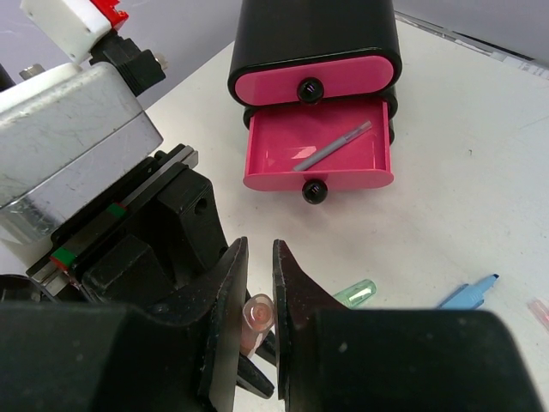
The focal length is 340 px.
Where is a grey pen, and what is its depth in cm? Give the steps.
Position in the image: (340, 142)
Endpoints: (295, 170), (370, 122)
Span in the image = √((370 − 295)² + (170 − 122)²) = 89 px
Actual span ≈ 10.5 cm
Distance = focal length × actual span ÷ span in the image = 340 × 10.5 ÷ 89 = 40.1 cm
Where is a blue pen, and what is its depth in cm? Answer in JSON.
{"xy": [467, 296], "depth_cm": 35.9}
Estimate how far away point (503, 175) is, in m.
0.41
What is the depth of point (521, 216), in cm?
39.1
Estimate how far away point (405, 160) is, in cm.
45.4
